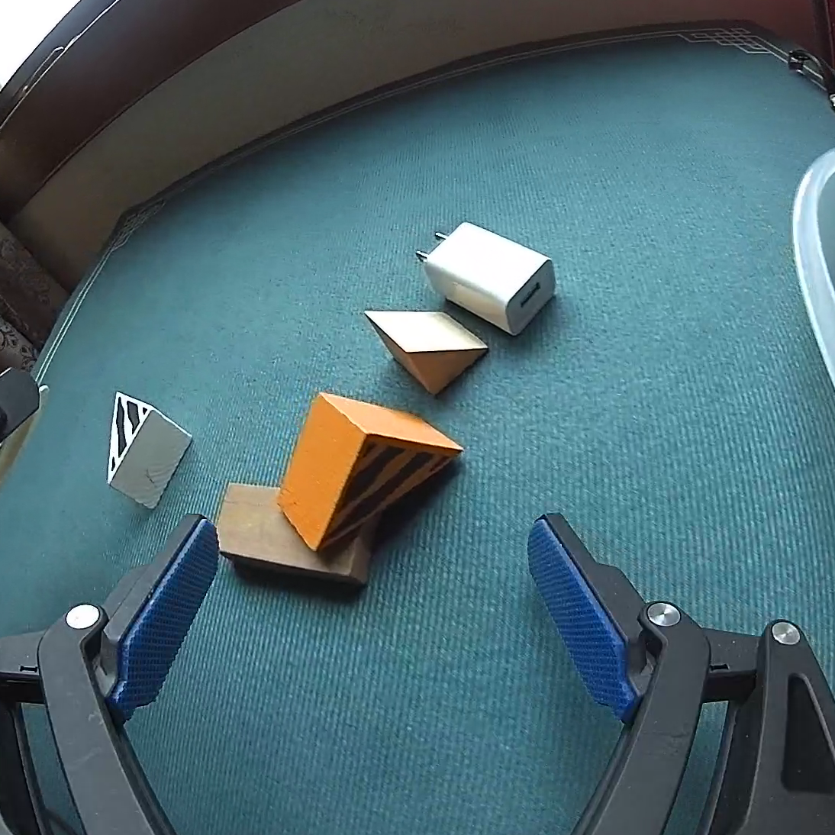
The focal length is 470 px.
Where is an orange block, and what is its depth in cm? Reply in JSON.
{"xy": [358, 455], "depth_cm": 12.6}
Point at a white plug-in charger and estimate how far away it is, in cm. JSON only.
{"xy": [485, 272], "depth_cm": 16.4}
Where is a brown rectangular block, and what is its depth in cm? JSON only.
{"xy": [256, 534], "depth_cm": 15.3}
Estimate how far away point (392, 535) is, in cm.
14.8
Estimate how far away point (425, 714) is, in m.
0.11
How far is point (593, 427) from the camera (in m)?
0.14
